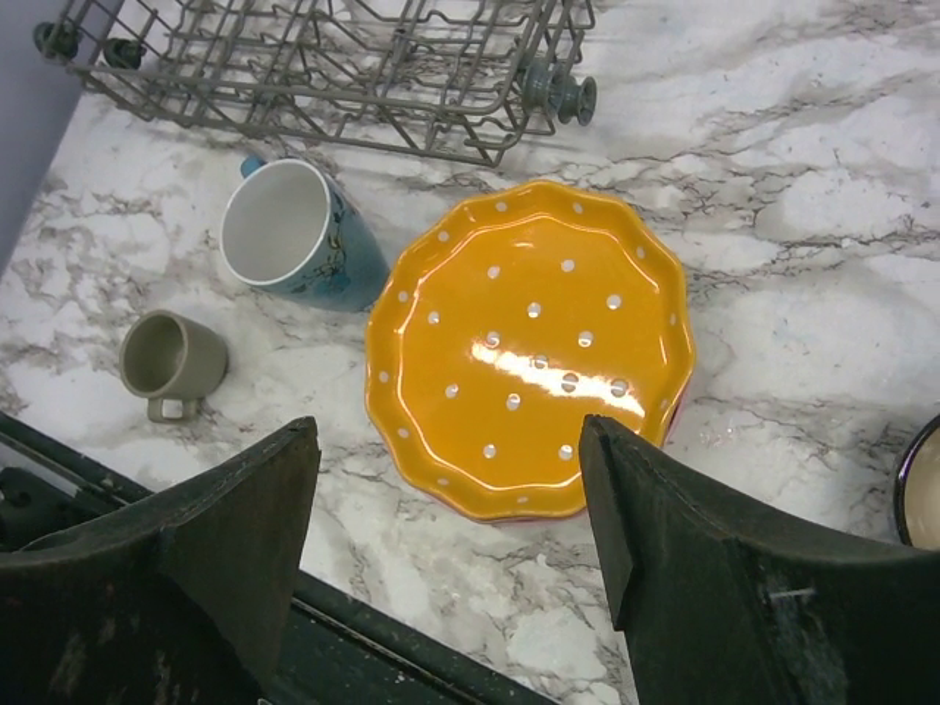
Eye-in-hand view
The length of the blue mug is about 4.2in.
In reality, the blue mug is 3.0in wide.
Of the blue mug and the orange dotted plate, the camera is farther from the blue mug.
